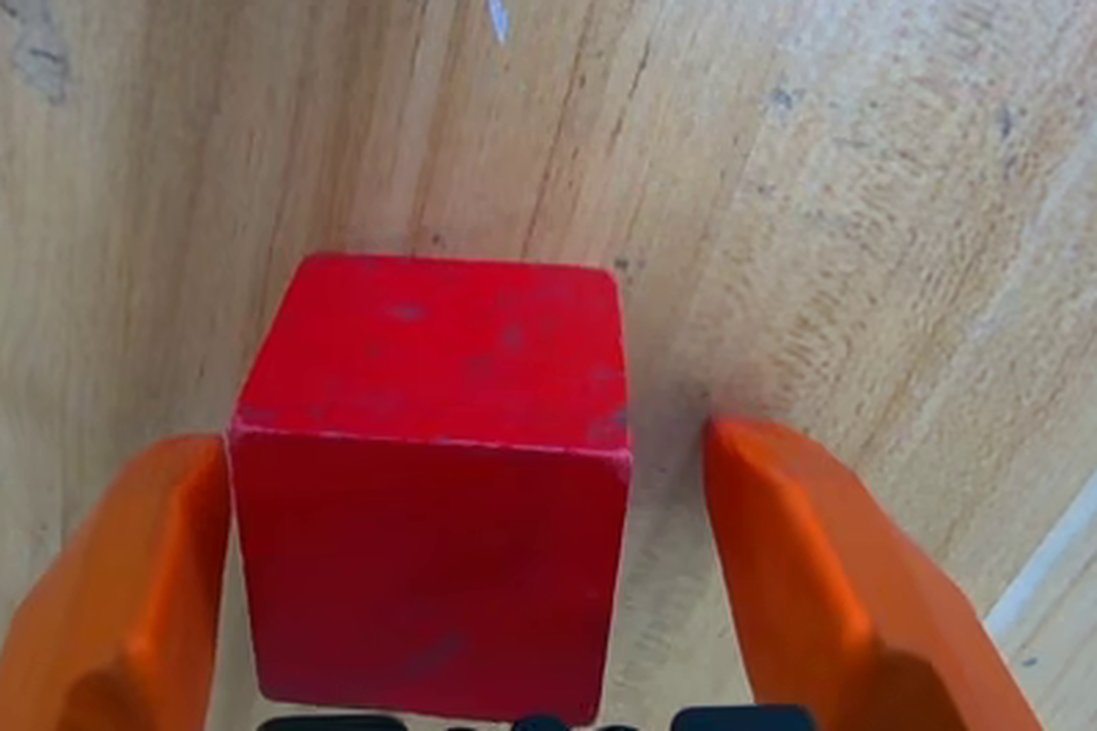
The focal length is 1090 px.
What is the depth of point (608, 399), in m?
0.106
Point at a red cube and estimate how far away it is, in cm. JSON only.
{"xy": [430, 485], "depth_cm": 10.4}
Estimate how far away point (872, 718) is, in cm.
10.0
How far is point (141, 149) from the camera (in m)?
0.135
